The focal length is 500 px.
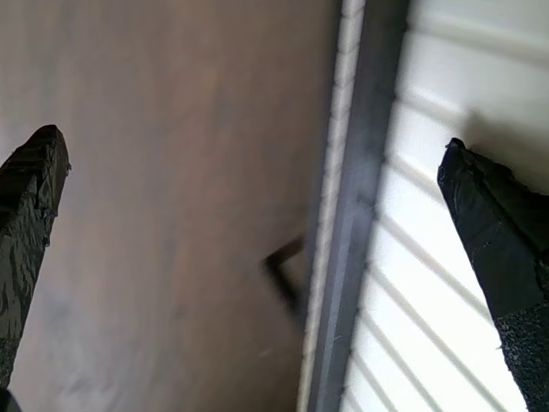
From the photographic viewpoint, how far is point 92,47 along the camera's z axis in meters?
0.375

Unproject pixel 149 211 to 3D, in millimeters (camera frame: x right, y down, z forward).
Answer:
(-119, 5, 460)

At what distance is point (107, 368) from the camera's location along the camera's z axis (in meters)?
0.529

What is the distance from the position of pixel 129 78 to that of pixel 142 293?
0.727 ft

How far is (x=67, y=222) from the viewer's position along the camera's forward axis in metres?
0.434

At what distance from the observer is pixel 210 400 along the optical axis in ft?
1.996

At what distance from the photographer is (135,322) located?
513mm

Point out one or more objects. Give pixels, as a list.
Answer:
- strip (366, 170)

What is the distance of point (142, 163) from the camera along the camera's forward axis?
436mm

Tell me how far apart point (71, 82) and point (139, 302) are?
0.236 meters

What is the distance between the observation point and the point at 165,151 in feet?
1.438

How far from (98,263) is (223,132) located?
176 mm

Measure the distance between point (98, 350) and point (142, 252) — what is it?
128 millimetres

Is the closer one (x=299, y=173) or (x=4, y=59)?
(x=4, y=59)

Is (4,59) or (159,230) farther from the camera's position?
(159,230)

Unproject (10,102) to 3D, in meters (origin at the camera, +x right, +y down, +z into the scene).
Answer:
(-0.212, -0.083, 0.370)

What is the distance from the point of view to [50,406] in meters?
0.525

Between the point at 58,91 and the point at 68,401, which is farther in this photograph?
the point at 68,401
